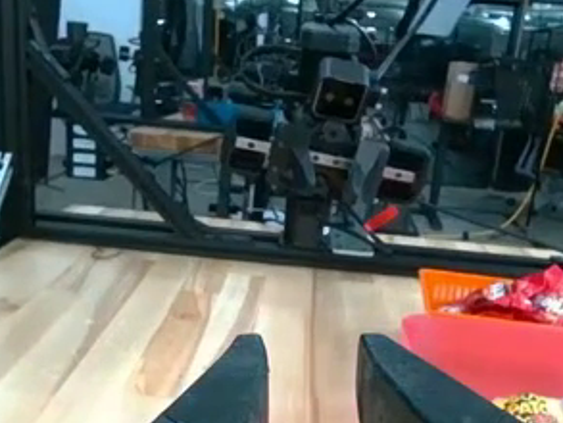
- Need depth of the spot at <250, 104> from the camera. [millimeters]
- 621 mm.
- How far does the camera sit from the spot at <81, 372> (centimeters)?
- 47.0 cm.
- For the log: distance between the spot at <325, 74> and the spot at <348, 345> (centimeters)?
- 24.6 cm.
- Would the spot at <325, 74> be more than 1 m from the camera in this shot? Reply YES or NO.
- NO.
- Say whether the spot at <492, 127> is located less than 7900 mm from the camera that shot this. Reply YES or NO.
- YES.
